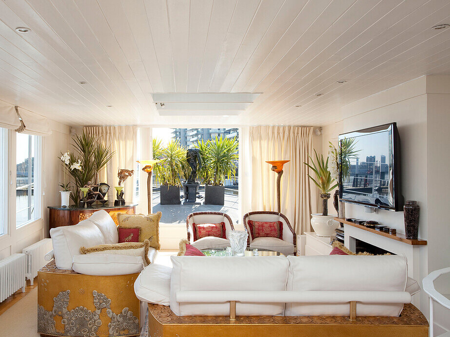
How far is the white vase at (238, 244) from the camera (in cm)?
376.0
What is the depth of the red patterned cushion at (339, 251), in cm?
288.7
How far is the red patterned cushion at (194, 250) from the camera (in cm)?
329.3
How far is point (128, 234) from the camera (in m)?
4.688
